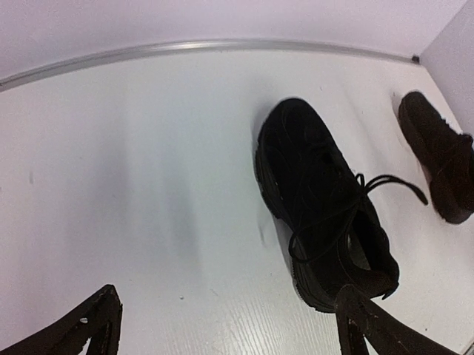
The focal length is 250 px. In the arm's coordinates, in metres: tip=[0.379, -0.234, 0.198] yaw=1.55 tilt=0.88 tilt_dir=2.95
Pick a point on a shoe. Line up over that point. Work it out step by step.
Shoe: pixel (309, 188)
Spot straight below the gripper: (197, 286)
Gap right in the picture: about 0.112 m
Gap up in the picture: about 0.102 m
Picture right, in the arm's axes = (cos(yaw), sin(yaw)) = (cos(1.55), sin(1.55)) = (0.021, 1.000)
Picture up, in the arm's axes = (-sin(yaw), cos(yaw)) = (-1.000, 0.021)
Move = gap right * picture right + gap up * picture up = 0.112 * (0.021, 1.000) + 0.102 * (-1.000, 0.021) = (-0.100, 0.114) m
Goal = tip + move = (0.379, -0.234) + (-0.100, 0.114) = (0.279, -0.120) m
Distance to move = sqrt((-0.100)^2 + 0.114^2) = 0.152 m
Lined up to begin with (within 0.02 m)? 0.152 >= 0.02, so no
